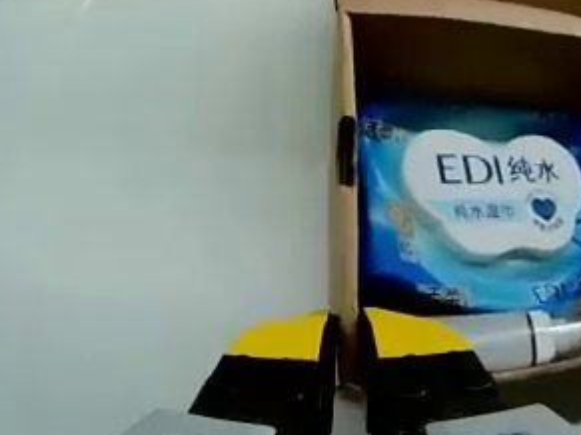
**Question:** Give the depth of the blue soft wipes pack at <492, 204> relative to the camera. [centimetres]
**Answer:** Around 19cm.

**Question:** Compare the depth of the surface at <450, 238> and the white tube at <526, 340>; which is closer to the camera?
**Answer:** The white tube at <526, 340>.

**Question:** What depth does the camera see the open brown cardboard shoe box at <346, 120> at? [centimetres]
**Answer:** Around 14cm.

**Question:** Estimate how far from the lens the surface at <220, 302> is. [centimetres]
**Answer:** Around 21cm.

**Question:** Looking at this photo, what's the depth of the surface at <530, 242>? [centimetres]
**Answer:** Around 18cm.

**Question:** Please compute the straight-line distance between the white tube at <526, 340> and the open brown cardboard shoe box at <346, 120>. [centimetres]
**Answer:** Around 12cm.

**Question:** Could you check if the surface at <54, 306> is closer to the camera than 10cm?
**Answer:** No.

